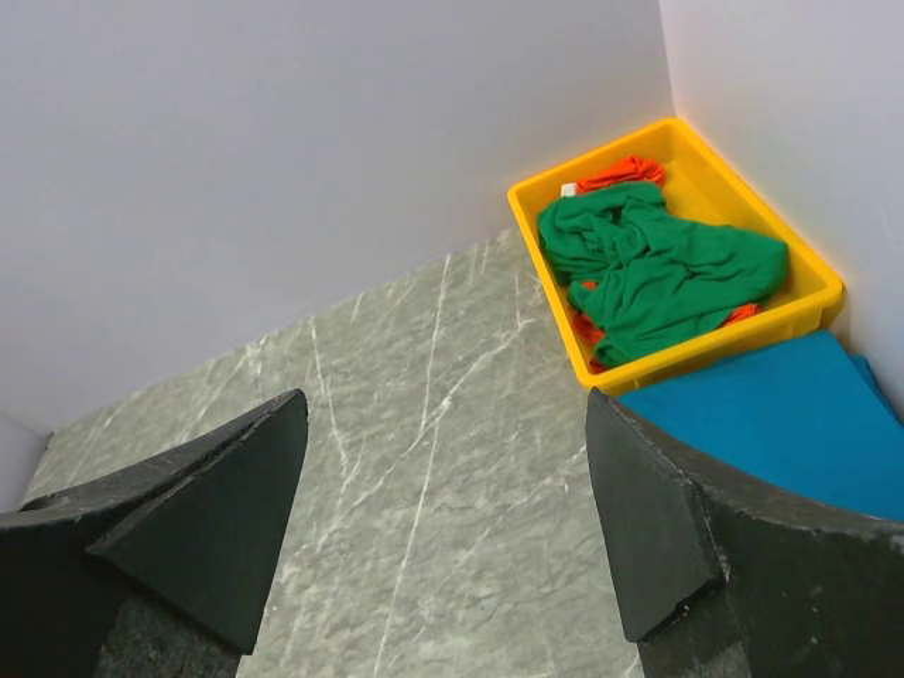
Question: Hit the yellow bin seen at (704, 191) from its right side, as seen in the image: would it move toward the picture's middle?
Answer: yes

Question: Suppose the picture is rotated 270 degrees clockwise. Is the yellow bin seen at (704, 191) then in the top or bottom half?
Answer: top

